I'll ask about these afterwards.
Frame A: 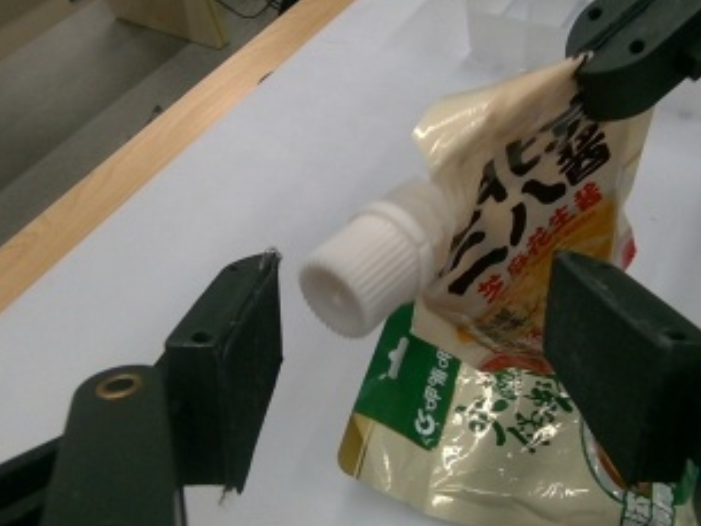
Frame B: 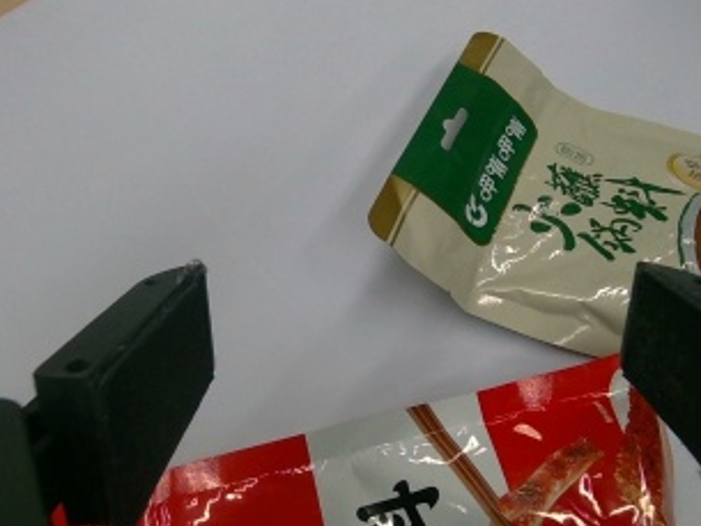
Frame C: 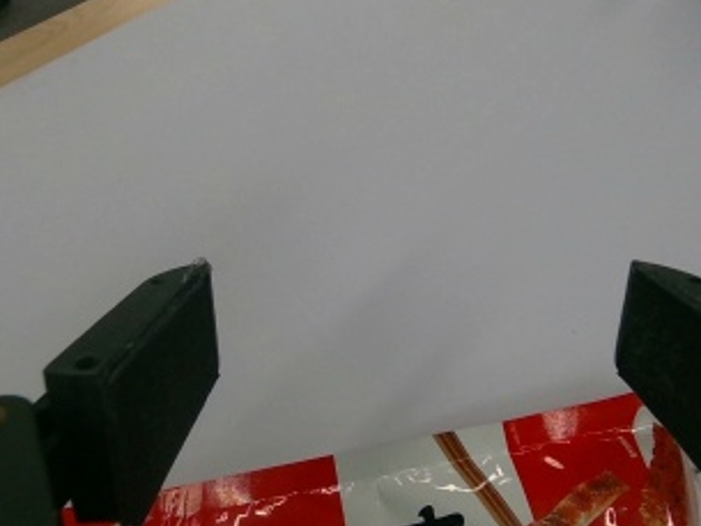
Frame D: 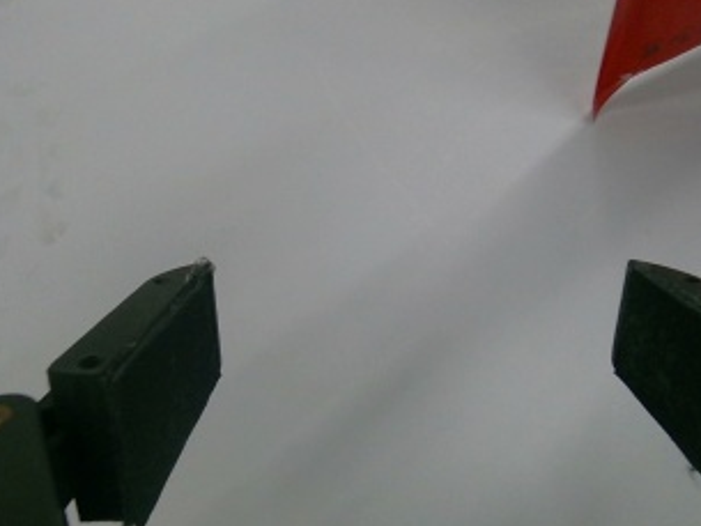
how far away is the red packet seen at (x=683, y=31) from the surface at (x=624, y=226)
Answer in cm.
roughly 9.1 cm

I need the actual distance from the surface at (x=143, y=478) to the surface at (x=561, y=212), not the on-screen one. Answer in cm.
roughly 18.8 cm

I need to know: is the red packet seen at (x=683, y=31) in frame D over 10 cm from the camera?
yes

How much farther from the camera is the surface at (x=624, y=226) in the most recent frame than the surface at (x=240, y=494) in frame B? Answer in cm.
4.5 cm

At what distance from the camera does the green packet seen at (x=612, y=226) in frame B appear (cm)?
roughly 19.4 cm

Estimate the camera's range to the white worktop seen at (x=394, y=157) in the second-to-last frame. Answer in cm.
roughly 25.4 cm

